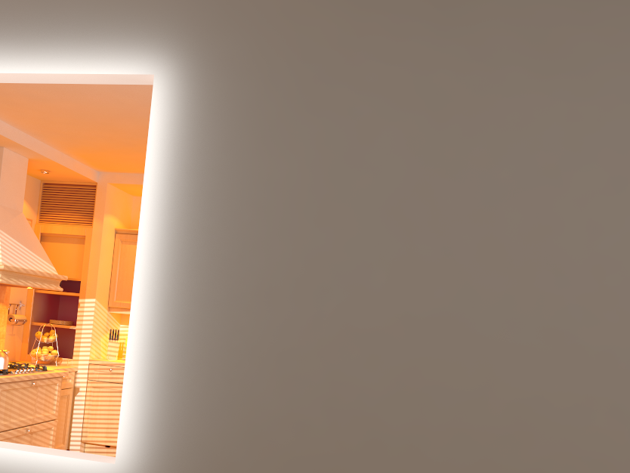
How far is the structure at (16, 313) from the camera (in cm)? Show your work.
Edges: (18, 302), (18, 325)
Physical span ≈ 20.9 cm
Span in the image = 325 - 302 = 23 px
Focal length ≈ 670 px
Distance from the camera = focal length * physical span / span in the image = 670 * 20.9 / 23 = 608.8 cm
